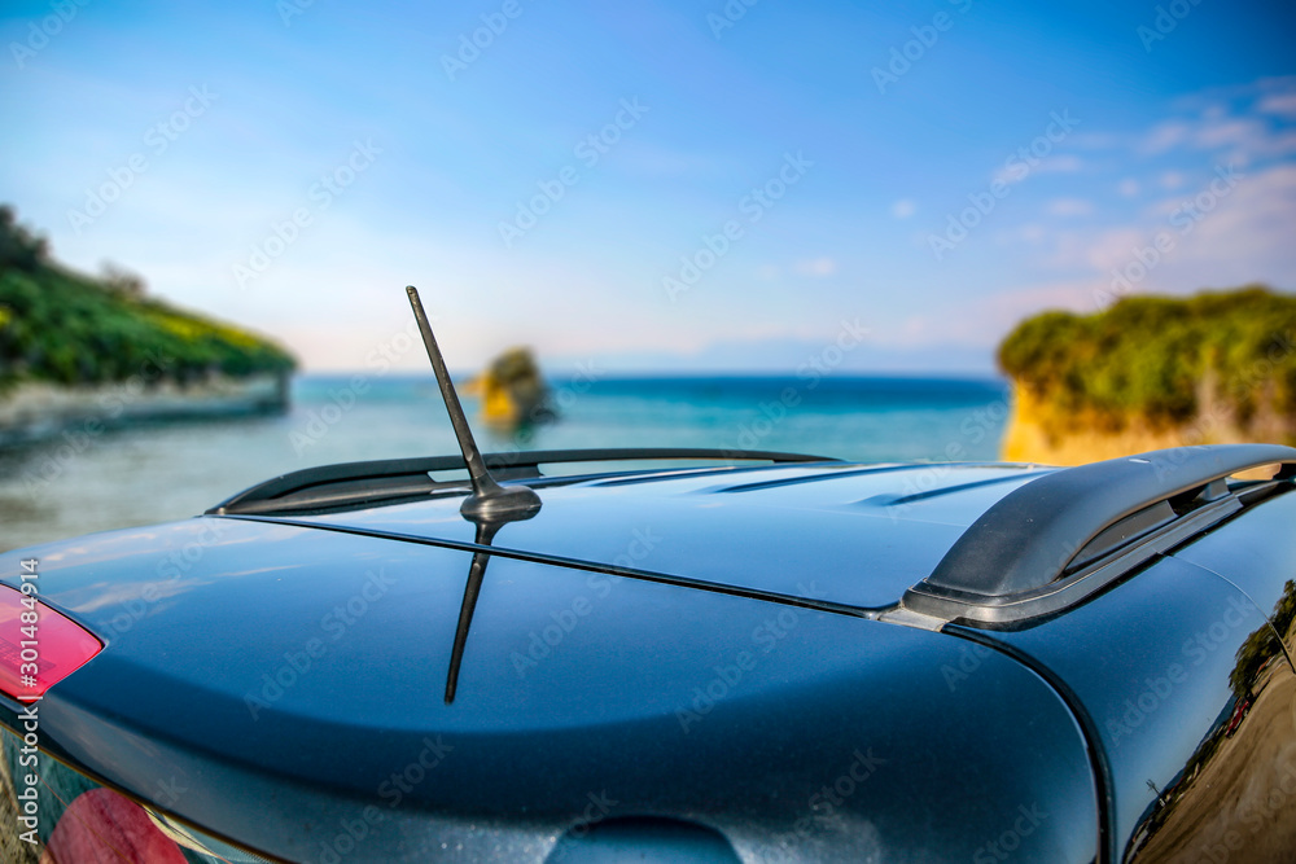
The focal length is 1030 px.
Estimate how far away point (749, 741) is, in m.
0.858
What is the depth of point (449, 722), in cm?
89.7
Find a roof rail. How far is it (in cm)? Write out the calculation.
Location: (420, 478)
Endpoints: (208, 514), (824, 457)
Apparent size = √((824 − 208)² + (514 − 457)²) = 619 px
Actual size ≈ 110.0 cm
Depth = focal length × actual size / apparent size = 1030 × 110.0 / 619 = 183.0 cm
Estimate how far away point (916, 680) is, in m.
0.915
